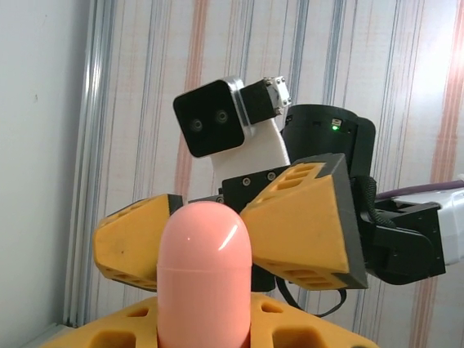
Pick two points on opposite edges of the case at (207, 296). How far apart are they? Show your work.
Real size ≈ 2.0 cm
Edges: (158, 296), (250, 296)
Apparent size = 250 - 158 = 92 px
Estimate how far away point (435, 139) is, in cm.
62.1
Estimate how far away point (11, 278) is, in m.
0.70
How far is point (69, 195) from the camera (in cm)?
85.2
